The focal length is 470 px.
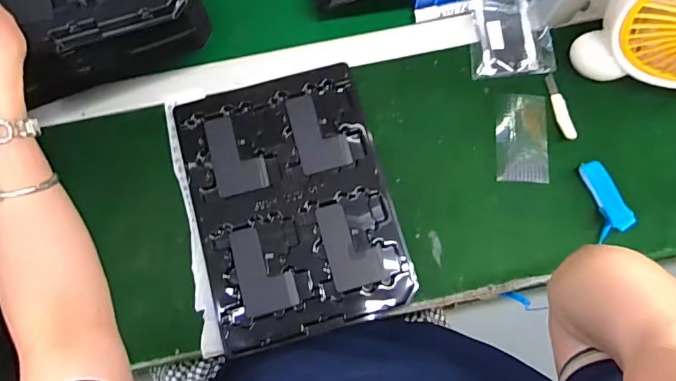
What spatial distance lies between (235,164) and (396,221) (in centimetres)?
19.6

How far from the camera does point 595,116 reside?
55.6cm

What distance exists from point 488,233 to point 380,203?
13.2 cm

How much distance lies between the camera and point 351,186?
1.767 feet

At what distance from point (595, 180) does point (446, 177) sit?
0.535ft

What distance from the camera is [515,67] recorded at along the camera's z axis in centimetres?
57.6

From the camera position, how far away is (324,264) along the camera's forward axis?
51.9 centimetres

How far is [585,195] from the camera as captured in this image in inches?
21.32

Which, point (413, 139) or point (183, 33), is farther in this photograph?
point (413, 139)

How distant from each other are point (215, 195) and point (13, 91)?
21.5 cm

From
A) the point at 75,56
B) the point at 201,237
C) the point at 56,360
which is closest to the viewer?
the point at 56,360

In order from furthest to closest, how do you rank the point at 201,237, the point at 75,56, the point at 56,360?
the point at 201,237, the point at 75,56, the point at 56,360

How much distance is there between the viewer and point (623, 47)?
510 mm

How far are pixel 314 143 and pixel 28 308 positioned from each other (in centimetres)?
31.8

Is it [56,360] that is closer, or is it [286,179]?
[56,360]

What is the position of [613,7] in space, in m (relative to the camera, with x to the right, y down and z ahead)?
(0.287, -0.191, 0.493)

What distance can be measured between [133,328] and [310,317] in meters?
0.190

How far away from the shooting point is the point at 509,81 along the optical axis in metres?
0.578

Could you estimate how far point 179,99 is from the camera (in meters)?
0.578

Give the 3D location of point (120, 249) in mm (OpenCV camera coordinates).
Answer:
(-238, 64, 517)

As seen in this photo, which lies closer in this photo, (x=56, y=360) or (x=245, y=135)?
(x=56, y=360)

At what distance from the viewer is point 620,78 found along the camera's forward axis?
0.556m

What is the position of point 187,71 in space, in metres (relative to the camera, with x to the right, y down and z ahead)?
(-0.193, -0.152, 0.605)
